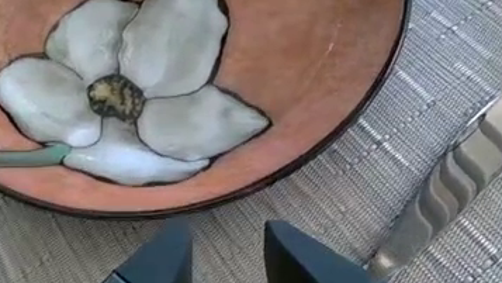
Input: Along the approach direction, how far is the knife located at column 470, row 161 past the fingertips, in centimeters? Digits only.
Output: 6.4
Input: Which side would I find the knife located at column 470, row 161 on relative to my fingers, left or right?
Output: right
